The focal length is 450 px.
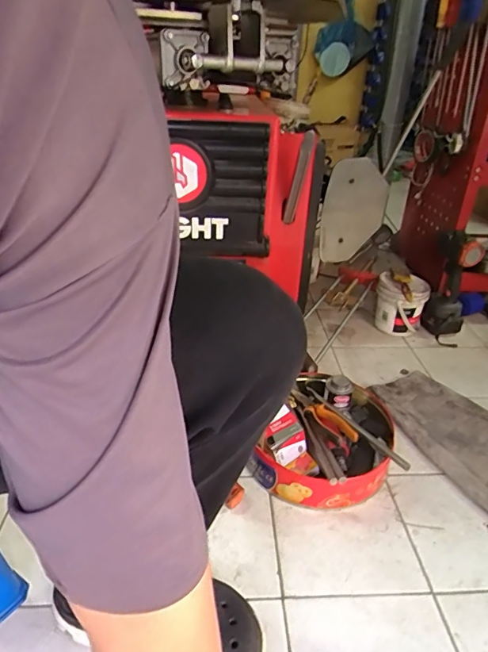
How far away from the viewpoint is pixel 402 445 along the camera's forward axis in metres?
0.835

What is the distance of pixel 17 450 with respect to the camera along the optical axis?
20.6 cm

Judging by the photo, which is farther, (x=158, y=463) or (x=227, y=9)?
(x=227, y=9)

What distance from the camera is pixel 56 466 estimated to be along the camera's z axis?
0.204 m

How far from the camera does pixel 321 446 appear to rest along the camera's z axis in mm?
741

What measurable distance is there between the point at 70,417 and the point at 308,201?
831mm

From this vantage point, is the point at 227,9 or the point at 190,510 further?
the point at 227,9

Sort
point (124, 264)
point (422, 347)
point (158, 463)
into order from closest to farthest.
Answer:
point (124, 264) → point (158, 463) → point (422, 347)

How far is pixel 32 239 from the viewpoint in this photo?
15.6 cm

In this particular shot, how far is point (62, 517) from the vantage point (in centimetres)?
21.2

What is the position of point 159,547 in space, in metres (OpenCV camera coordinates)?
(-0.044, 0.116, 0.236)

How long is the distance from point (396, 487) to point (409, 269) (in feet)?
3.117

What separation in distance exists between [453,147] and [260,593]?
1.116 meters

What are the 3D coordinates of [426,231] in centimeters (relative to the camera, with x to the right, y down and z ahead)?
(55.0, -28.5, 135.3)

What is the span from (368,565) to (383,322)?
668 mm

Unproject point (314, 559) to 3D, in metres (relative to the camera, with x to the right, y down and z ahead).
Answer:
(0.098, 0.325, 0.626)

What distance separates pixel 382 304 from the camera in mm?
1149

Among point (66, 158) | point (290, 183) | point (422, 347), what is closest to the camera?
point (66, 158)

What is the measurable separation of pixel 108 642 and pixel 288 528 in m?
0.455

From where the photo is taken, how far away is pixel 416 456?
31.51 inches

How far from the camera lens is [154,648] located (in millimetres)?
253

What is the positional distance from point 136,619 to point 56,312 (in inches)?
7.13

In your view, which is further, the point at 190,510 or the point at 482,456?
the point at 482,456
